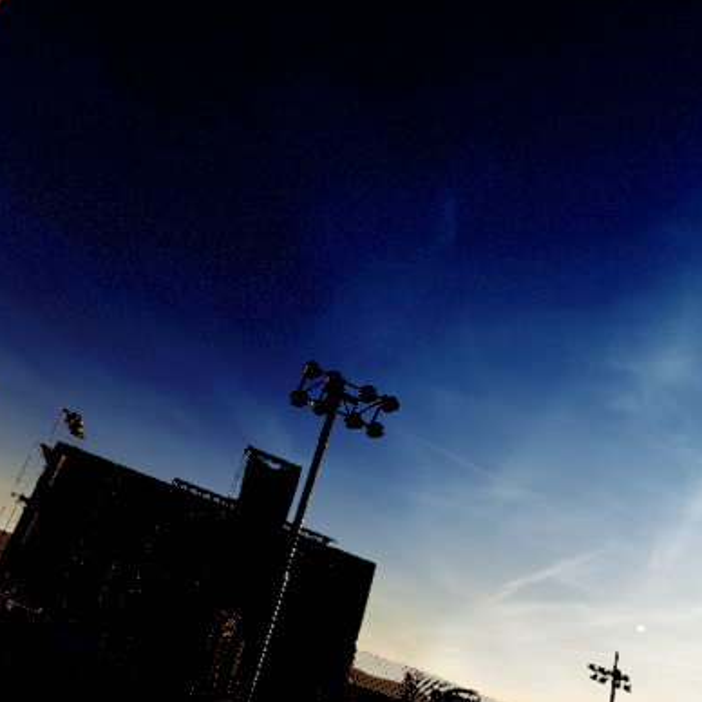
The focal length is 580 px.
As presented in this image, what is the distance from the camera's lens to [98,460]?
36.6 metres

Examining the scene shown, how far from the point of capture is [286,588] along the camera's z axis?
36.6 metres

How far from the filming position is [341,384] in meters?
15.6

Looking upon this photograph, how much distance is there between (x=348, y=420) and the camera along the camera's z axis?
16099 mm

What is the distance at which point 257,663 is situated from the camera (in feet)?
42.3

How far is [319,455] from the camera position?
15624 mm
